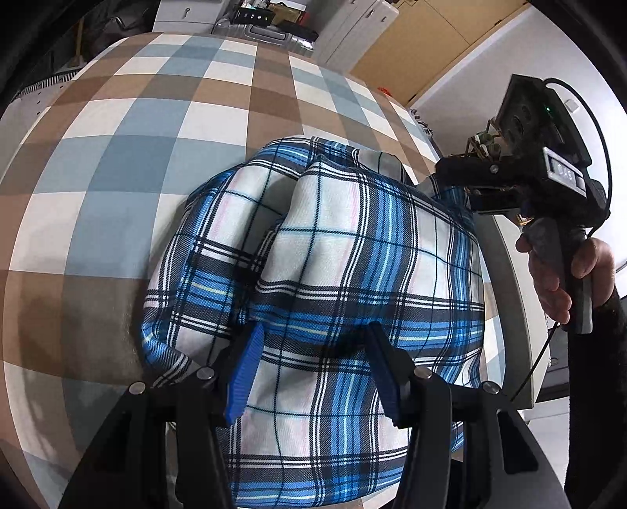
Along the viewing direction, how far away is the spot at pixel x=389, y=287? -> approximately 5.1 inches
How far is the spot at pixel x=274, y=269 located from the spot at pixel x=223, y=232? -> approximately 1.5 inches
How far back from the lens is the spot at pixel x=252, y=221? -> approximately 5.2 inches
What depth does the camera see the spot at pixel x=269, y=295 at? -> approximately 4.7 inches
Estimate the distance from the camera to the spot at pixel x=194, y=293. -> approximately 4.6 inches
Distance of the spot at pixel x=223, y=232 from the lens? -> approximately 5.0 inches
